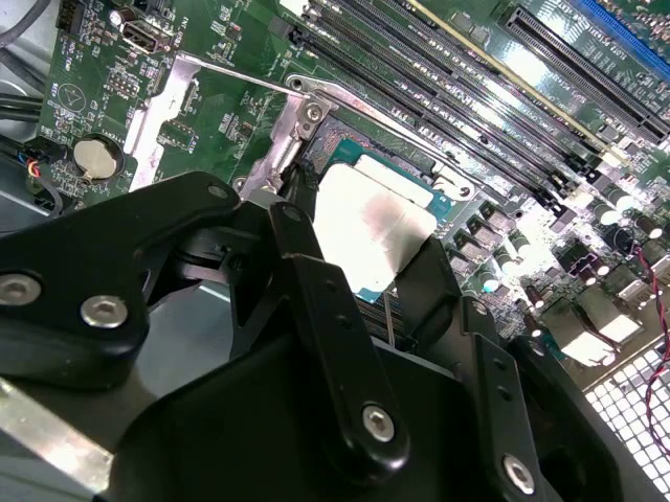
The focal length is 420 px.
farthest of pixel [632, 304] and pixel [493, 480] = pixel [632, 304]
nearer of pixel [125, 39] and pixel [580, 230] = pixel [125, 39]
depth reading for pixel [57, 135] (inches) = 7.8
